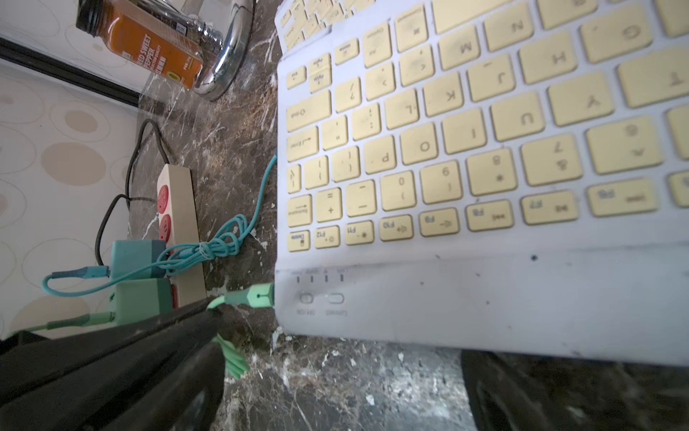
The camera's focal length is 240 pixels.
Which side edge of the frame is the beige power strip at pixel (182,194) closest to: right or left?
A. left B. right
A.
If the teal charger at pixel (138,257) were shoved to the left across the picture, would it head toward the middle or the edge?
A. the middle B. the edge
B.
